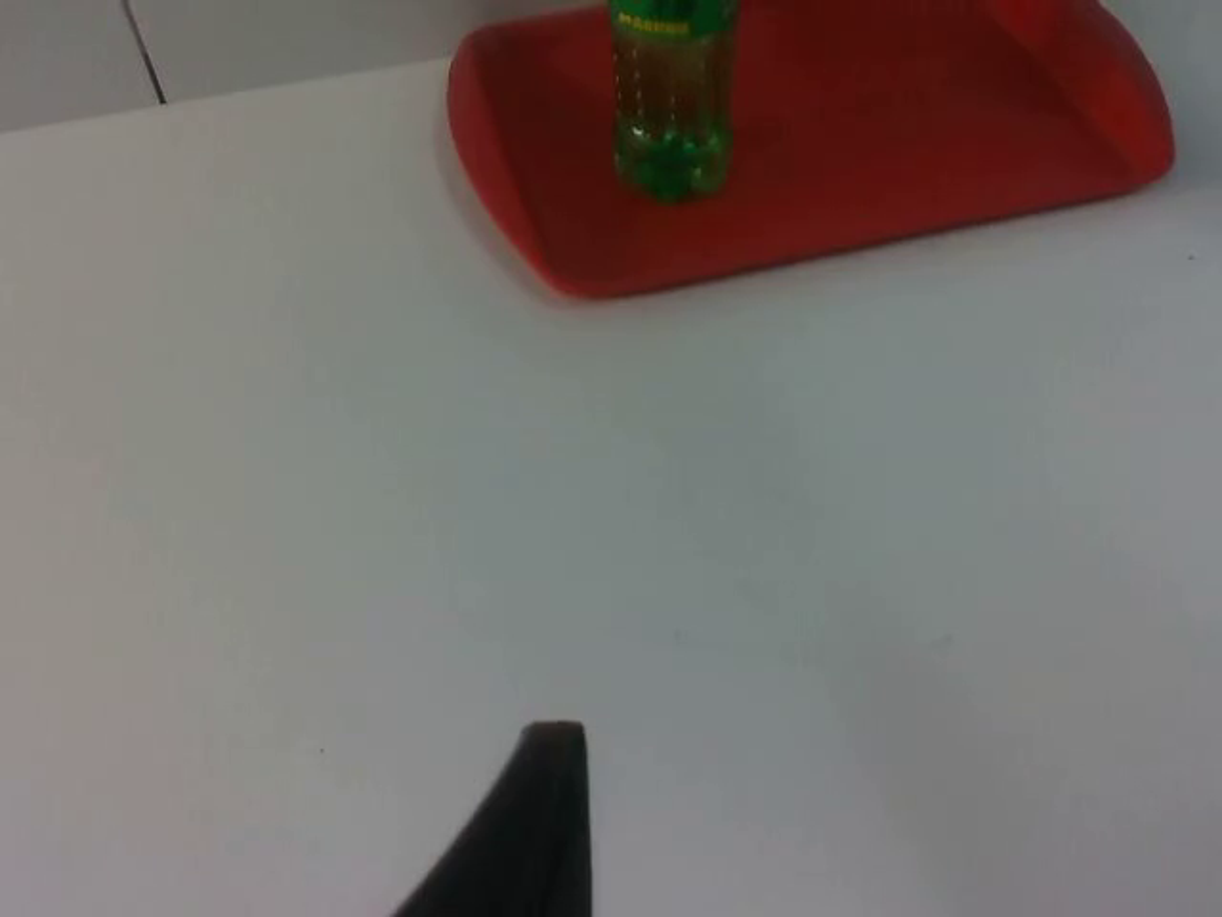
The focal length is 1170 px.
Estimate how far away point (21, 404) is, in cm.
54.7
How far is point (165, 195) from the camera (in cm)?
64.4
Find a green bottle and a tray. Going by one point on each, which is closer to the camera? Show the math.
Green bottle: pixel (673, 42), depth ≈ 55.2 cm
Tray: pixel (892, 119), depth ≈ 66.7 cm
Compare the depths: 55.2 < 66.7
Answer: green bottle
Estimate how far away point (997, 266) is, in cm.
59.1
